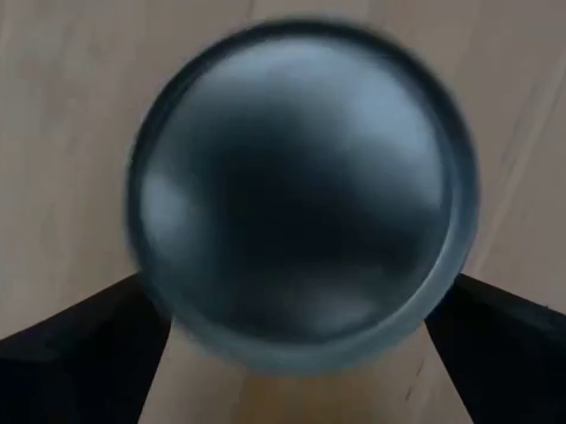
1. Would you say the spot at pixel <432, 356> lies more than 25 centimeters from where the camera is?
no
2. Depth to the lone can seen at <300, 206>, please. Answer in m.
approximately 0.074 meters
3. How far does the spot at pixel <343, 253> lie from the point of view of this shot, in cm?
approximately 7.6 centimeters
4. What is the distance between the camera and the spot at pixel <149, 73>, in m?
approximately 0.158 meters
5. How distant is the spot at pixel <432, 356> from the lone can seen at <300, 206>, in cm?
approximately 16.3 centimeters
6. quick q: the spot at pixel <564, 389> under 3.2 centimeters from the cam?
no
